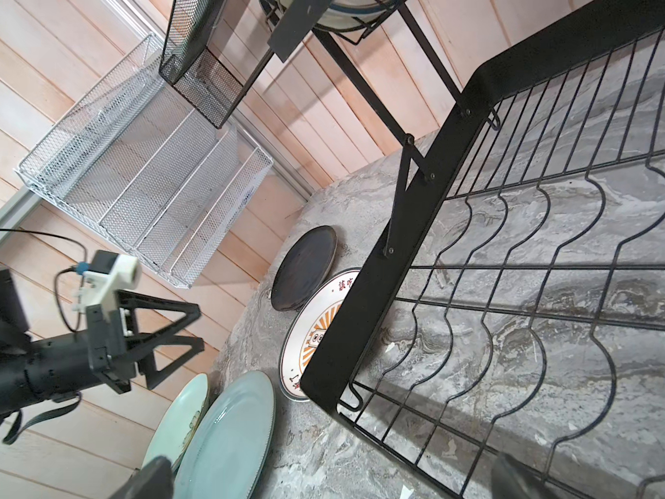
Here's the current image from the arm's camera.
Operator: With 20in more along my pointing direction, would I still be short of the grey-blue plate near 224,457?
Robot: Nope
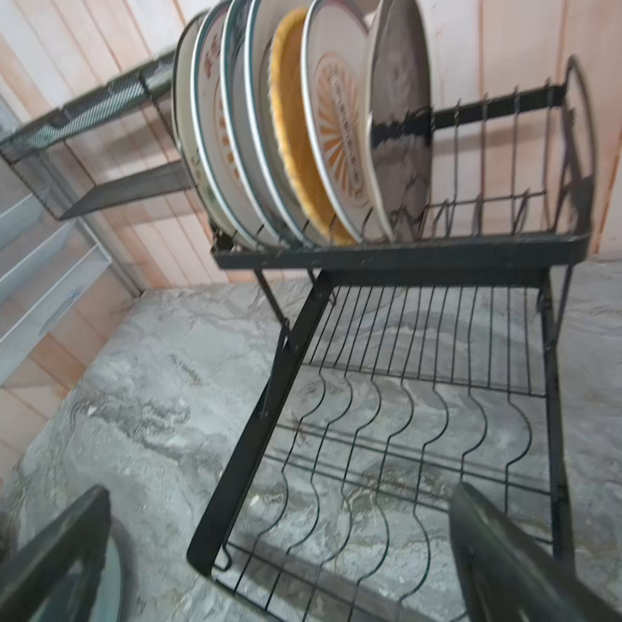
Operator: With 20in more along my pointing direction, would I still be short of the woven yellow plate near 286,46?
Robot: Nope
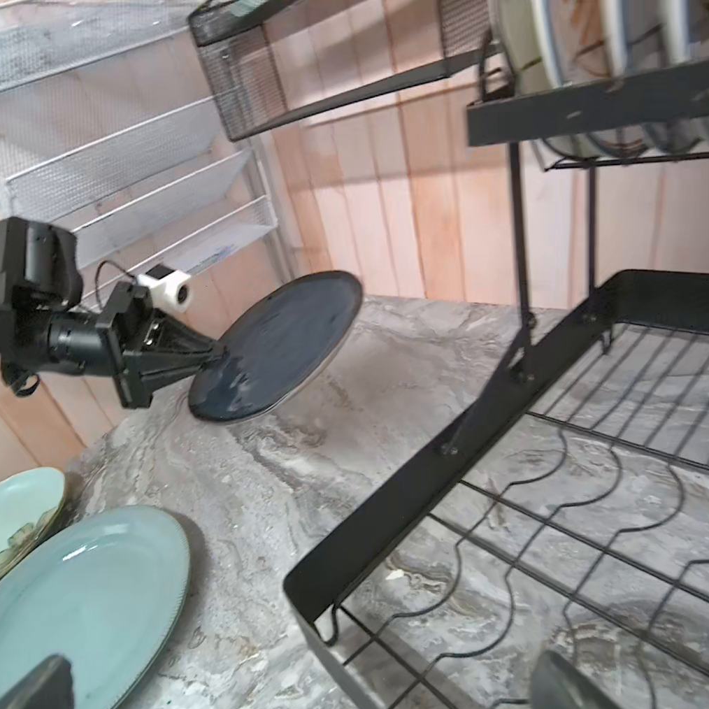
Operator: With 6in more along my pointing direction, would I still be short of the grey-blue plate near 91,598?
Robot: Yep
